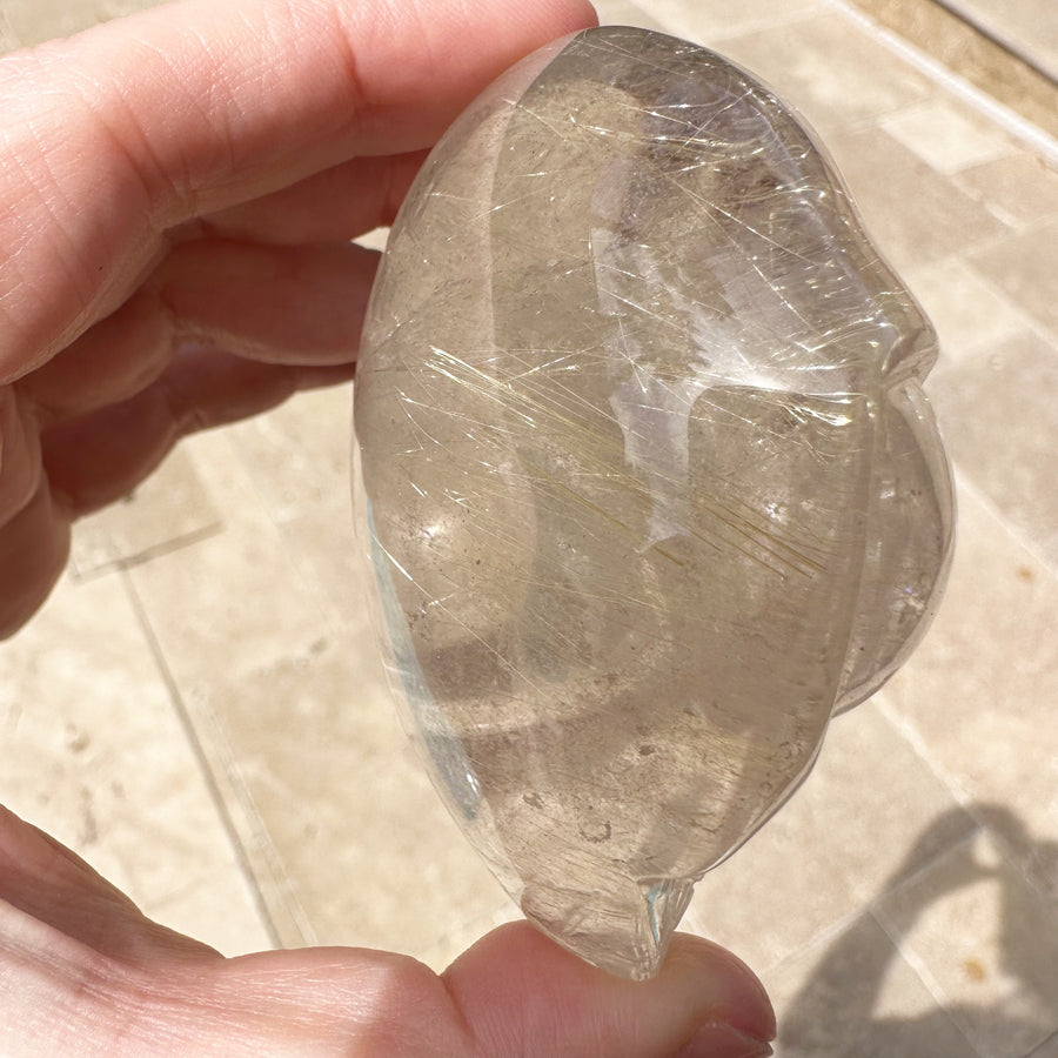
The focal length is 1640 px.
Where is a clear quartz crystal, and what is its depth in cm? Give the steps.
Pixel: (637, 477)
Edges: (630, 971), (644, 33)
Span in pixels = sqrt((644 - 630)**2 + (971 - 33)**2) = 938 px
Real span ~ 8.3 cm
Distance from the camera = focal length * real span / span in pixels = 1640 * 8.3 / 938 = 14.5 cm
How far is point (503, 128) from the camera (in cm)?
15.2
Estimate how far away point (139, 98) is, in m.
0.165
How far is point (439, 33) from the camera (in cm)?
17.1
